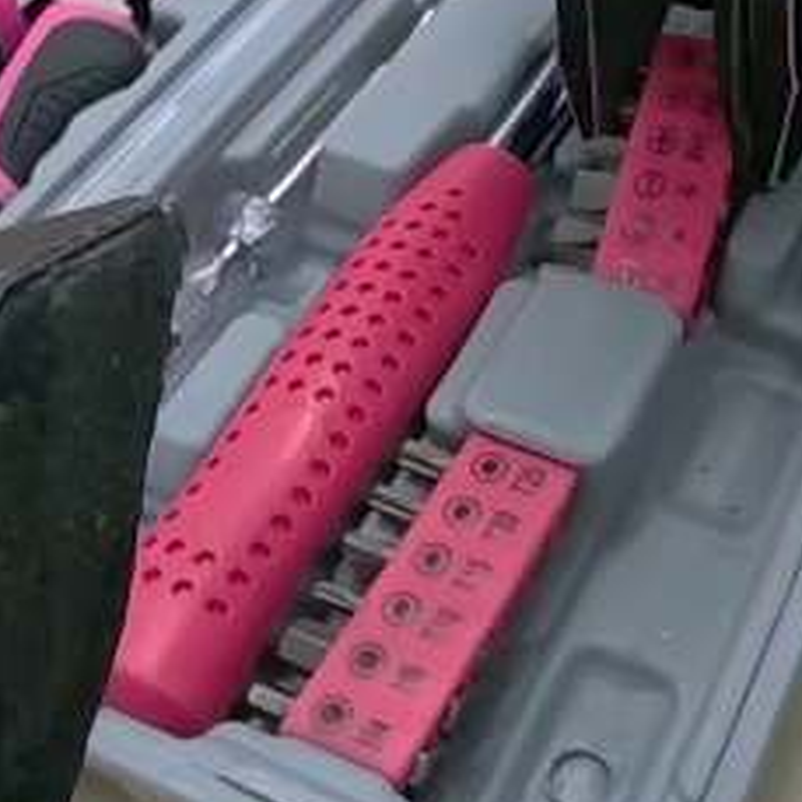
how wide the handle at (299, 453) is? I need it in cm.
1.9 cm
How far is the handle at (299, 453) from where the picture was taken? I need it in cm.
17.9 cm
